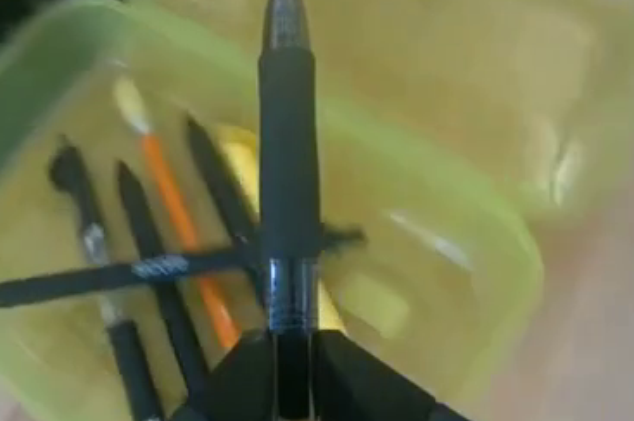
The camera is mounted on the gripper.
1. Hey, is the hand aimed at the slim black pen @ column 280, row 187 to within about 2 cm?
no
